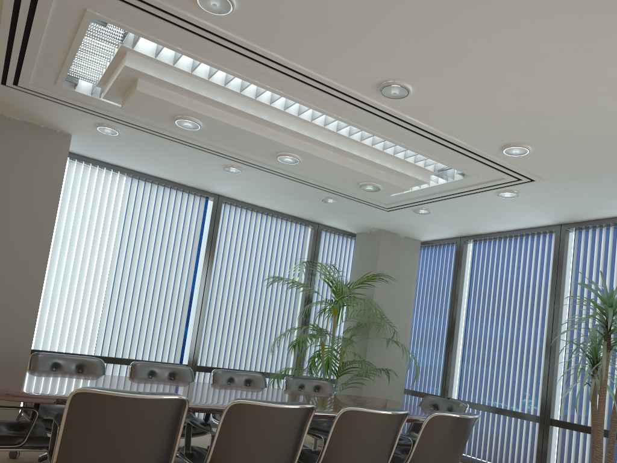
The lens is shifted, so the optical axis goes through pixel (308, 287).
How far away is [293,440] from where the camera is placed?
3.42 meters

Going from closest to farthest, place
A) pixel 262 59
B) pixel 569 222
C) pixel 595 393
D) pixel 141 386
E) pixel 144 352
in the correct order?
pixel 262 59, pixel 141 386, pixel 595 393, pixel 569 222, pixel 144 352

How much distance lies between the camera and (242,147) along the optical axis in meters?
4.65

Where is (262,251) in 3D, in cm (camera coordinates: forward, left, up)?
(757, 66, 52)

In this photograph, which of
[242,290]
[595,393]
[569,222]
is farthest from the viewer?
[242,290]

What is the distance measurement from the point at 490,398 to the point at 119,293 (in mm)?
4873

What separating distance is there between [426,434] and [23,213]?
4.31 metres

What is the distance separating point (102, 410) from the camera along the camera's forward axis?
2.80 meters

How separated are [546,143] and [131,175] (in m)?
4.63

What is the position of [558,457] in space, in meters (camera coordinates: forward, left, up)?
(5.93, -2.79, -1.89)

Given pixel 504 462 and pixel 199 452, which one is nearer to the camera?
pixel 199 452

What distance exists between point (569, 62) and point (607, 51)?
7.9 inches

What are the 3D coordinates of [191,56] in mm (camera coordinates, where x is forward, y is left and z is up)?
(3570, 783, 1552)

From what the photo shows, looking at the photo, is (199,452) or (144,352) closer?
(199,452)

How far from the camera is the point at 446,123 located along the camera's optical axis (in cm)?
407

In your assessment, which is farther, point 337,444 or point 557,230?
point 557,230

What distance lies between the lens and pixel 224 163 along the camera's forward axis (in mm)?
5740

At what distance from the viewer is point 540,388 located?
20.5 feet

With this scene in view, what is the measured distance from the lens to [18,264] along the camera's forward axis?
5200 millimetres

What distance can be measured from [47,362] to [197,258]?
2769mm

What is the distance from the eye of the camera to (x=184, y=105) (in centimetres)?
397

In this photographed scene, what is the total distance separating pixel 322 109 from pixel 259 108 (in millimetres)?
492

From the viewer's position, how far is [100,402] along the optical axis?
2.79 meters
